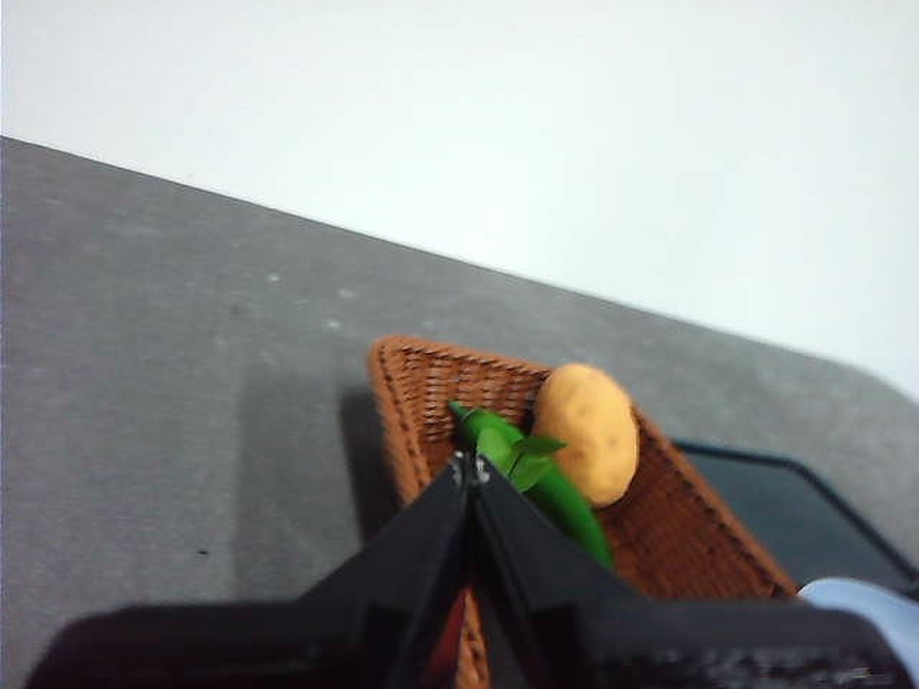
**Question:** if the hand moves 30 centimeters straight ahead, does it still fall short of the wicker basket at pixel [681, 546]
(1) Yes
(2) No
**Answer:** 2

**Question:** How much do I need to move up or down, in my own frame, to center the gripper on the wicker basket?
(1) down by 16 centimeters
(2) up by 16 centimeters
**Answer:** 1

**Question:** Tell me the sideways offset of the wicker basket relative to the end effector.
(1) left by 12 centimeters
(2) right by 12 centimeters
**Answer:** 2

